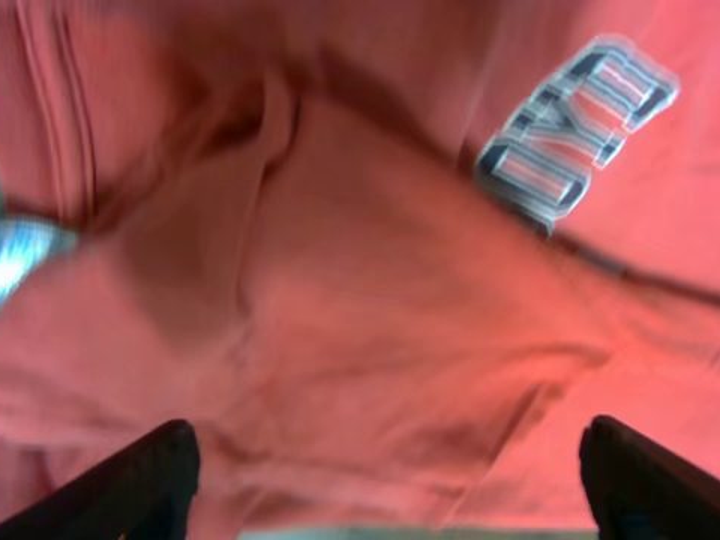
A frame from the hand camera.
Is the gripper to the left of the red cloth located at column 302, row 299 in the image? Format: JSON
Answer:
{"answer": false}
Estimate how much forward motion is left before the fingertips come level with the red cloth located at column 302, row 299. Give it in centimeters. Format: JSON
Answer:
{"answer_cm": 6.1}
